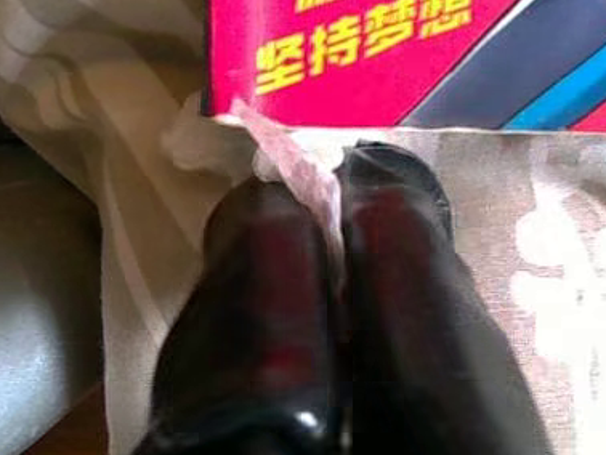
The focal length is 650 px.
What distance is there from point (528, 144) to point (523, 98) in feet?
0.036

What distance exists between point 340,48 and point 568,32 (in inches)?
1.32

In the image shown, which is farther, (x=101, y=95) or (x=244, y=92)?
(x=101, y=95)

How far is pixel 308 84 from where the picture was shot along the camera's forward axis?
0.090m

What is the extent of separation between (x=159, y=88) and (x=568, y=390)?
3.25 inches

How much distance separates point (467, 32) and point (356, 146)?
0.073 ft

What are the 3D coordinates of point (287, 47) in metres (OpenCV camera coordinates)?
(-0.002, -0.024, 0.087)

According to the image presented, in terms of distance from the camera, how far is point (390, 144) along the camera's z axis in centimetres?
9.9

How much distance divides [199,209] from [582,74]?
6.1 centimetres

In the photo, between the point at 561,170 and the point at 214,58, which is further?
the point at 561,170

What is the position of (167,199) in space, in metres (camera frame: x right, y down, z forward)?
(-0.022, -0.005, 0.105)

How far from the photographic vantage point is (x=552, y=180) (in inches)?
4.17

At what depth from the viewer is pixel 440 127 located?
0.099 metres

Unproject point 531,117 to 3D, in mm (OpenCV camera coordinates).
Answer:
(34, -16, 96)

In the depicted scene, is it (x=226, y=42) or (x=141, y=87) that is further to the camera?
(x=141, y=87)

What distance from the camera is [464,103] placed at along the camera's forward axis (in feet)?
0.318

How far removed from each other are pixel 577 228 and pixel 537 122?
0.069ft

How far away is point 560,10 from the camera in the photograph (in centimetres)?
9.3

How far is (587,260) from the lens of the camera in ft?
0.348

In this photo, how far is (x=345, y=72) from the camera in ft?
0.301

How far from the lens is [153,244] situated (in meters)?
0.108
